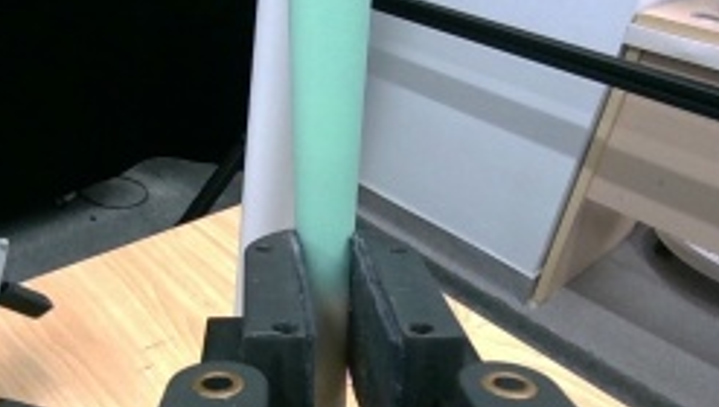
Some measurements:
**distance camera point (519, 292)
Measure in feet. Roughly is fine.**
I'd estimate 6 ft.

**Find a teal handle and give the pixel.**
(330, 71)

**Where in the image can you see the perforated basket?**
I'd need a view that shows the perforated basket, and this one doesn't.

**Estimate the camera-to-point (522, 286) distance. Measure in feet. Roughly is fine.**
Somewhere near 6 ft.

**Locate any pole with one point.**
(266, 114)

